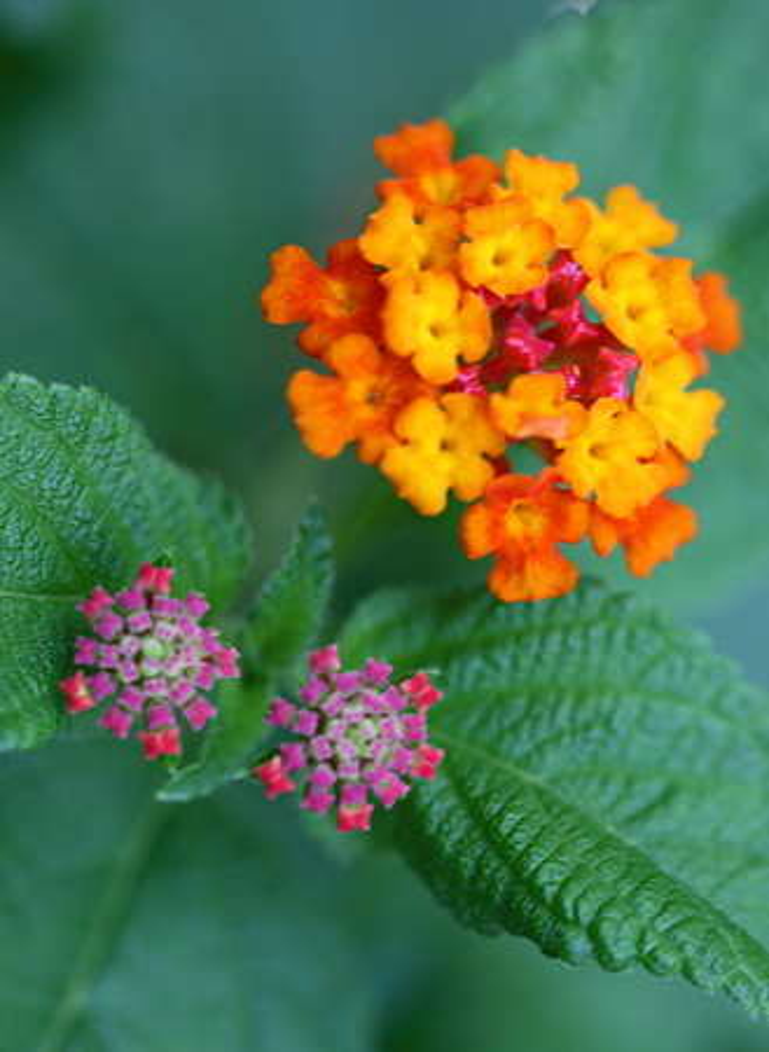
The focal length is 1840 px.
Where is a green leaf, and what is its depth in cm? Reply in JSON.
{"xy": [293, 599], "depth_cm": 14.1}
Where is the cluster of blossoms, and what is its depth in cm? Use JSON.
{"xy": [510, 358], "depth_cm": 13.4}
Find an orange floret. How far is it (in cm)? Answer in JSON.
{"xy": [354, 398], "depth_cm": 12.8}
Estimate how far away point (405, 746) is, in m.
0.129
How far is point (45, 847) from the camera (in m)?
0.158
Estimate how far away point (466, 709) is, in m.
0.145
